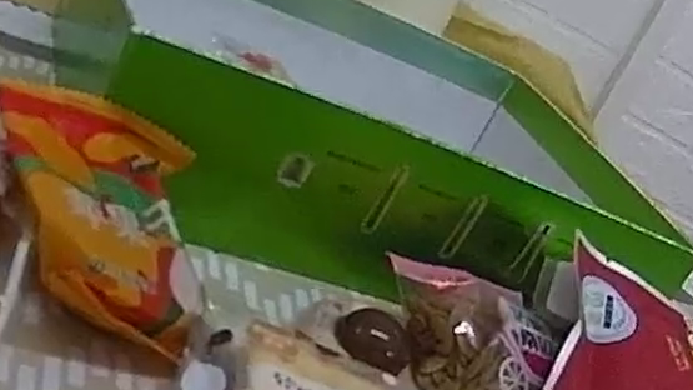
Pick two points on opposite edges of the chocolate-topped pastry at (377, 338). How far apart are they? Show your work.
Physical span ~ 2.7 cm
Edges: (338, 319), (408, 354)
Span in pixels = sqrt((408 - 338)**2 + (354 - 319)**2) = 78 px
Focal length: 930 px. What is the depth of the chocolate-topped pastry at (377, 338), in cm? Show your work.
Depth = focal length * physical span / span in pixels = 930 * 2.7 / 78 = 32.2 cm
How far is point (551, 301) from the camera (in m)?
0.322
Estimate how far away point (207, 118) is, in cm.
30.5
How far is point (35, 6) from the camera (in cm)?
47.7
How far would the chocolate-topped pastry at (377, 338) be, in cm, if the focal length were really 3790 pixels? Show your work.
Depth = focal length * physical span / span in pixels = 3790 * 2.7 / 78 = 131.2 cm
